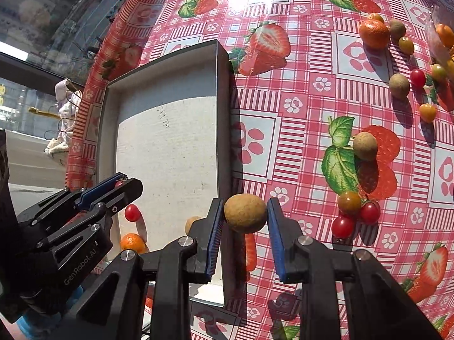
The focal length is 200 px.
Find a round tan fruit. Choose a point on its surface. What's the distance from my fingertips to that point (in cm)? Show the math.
Where the fingertips would meet: pixel (245, 209), depth ≈ 12.9 cm
Round tan fruit: pixel (246, 214), depth ≈ 10.7 cm
Ahead = object depth - fingertip depth = 10.7 - 12.9 = -2.2 cm
Right of the fingertips ≈ 0.0 cm
Down from the fingertips ≈ -0.3 cm
Total distance = √(ahead² + right² + down²) = √((-2.2)² + 0.0² + (-0.3)²) = 2.2 cm
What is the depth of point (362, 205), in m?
0.149
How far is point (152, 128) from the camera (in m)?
0.242
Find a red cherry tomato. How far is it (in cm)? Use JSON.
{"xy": [343, 225], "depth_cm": 15.0}
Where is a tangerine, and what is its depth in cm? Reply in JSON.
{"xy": [373, 32], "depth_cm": 14.4}
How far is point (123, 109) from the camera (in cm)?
27.0
